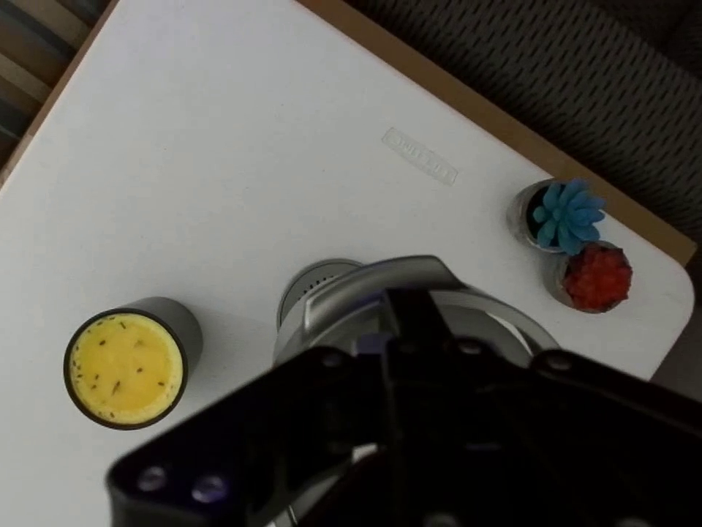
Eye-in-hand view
**Give me the range from the camera to the point at (x=352, y=472). Answer in centimeters. Leave out the unit.**
9.1

**Guess how far the point at (x=605, y=350) is from the lens. Answer in centimeters. Leave out the unit.**
53.1

**Tell me the distance between the point at (x=352, y=472) and the point at (x=477, y=170). Answer in centimeters. Leave out the unit.**
44.4

**Distance from the point at (x=42, y=92) to the point at (x=679, y=104) (centimeters)? Leave out the unit.**
64.3

**Going by depth from the camera, is the point at (x=679, y=104) the nearer one relative to the point at (x=370, y=301)? True or false?**
false

**Tell me how far into the scene the point at (x=550, y=243) sits, measured from the camera. Answer in centimeters. Leave out the unit.**
45.7

**Checking: how far is the point at (x=42, y=92) from my camera right now (centimeters)? Leave out the unit.**
51.2

